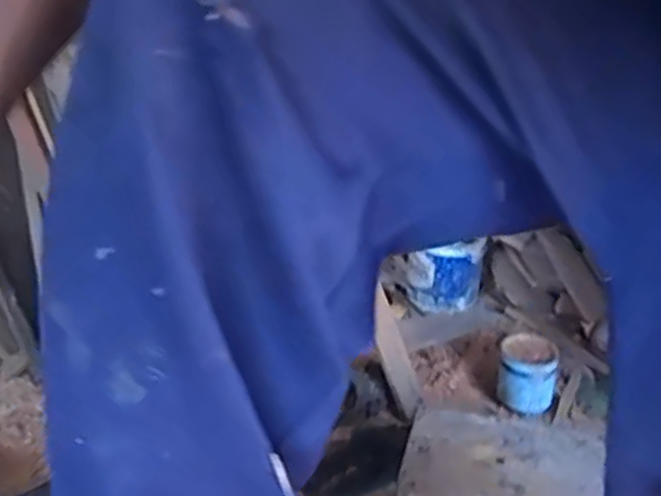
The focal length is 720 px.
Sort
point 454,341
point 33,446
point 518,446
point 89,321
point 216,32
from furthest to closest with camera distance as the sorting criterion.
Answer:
1. point 454,341
2. point 33,446
3. point 518,446
4. point 89,321
5. point 216,32

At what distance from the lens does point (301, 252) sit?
0.311 m

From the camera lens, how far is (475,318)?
1.752 m

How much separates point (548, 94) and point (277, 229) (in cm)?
15.6

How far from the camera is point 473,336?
67.04 inches

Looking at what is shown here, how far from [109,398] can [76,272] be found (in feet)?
0.204

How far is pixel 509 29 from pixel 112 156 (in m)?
0.187

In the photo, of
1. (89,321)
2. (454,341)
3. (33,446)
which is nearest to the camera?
(89,321)

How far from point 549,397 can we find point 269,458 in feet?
3.947

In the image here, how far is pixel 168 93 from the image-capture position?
284mm

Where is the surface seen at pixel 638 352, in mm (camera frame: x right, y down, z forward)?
(199, 68, 457)

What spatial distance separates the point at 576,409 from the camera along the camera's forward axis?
144.8 cm

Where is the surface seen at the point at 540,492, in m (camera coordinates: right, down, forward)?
(0.312, 0.364, 1.059)

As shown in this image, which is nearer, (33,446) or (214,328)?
(214,328)

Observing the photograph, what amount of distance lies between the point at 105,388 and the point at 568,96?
10.61 inches

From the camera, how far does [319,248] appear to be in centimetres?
31.9

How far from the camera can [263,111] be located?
0.286 metres

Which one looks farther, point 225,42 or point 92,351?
point 92,351

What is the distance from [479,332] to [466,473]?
2.166 ft

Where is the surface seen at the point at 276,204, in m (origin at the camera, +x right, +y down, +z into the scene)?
(-0.022, -0.018, 0.299)

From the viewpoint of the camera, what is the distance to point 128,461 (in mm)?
355

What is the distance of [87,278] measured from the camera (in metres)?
0.339

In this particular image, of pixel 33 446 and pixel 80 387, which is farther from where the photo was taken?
pixel 33 446
